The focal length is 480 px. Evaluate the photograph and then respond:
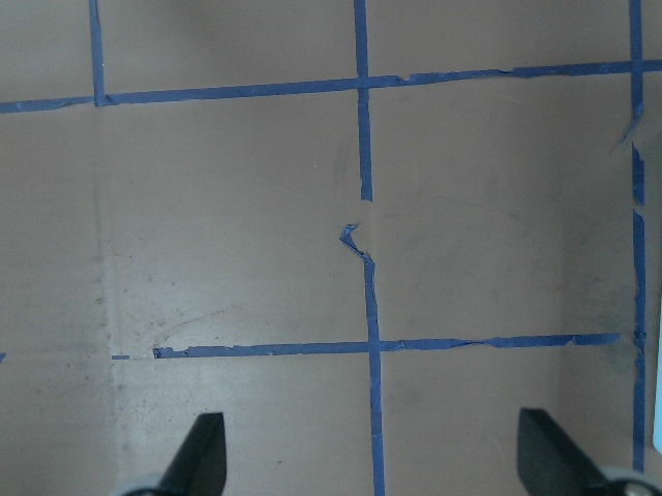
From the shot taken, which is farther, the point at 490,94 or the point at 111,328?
the point at 111,328

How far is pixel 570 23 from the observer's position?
1.343 feet

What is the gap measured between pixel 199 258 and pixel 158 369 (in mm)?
115

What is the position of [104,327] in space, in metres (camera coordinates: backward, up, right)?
(-0.457, -0.079, -0.222)

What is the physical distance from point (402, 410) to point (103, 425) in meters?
0.29

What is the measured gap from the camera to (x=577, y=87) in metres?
0.41

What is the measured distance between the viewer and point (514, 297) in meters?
0.43

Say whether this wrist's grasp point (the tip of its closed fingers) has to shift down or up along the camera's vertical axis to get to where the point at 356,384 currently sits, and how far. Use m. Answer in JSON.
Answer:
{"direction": "down", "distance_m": 0.071}

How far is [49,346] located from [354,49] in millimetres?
403

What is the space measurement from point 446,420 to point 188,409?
0.24m

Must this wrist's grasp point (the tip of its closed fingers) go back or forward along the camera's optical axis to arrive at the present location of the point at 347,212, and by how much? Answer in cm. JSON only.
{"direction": "forward", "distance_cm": 27.4}

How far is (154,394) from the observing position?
1.505 feet

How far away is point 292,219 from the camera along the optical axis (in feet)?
1.44

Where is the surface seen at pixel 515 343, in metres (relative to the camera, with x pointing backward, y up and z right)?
(-0.434, -0.090, 0.162)

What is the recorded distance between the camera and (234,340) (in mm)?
450

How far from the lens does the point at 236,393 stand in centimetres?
45.4

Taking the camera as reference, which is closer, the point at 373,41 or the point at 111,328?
the point at 373,41

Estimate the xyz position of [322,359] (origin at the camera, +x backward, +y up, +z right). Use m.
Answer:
(-0.446, -0.107, -0.014)

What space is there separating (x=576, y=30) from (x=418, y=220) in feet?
0.69

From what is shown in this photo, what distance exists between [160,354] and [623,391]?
0.43 m

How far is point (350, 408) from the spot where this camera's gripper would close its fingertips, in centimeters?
30.3

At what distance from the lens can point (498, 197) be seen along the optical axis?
16.71 inches

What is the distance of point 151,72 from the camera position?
1.428 ft

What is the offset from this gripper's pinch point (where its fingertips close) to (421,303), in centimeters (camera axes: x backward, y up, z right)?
(-27.7, 0.7, 6.6)

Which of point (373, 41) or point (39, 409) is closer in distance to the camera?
point (373, 41)
